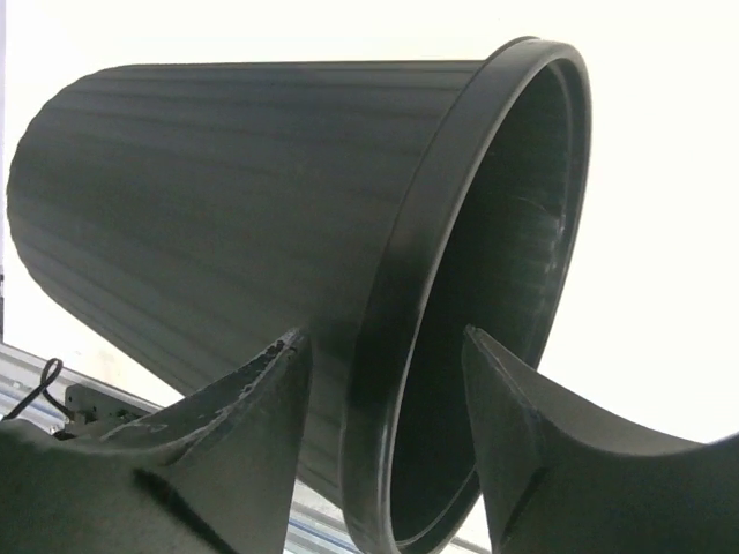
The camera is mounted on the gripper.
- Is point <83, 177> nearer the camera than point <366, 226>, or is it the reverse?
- point <366, 226>
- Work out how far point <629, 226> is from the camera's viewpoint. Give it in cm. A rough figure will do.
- 32 cm
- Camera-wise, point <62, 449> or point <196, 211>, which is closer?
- point <62, 449>
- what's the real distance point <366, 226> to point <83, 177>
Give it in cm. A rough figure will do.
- 16 cm
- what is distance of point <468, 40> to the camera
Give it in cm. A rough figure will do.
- 35 cm
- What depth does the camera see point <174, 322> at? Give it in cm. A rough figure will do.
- 20 cm
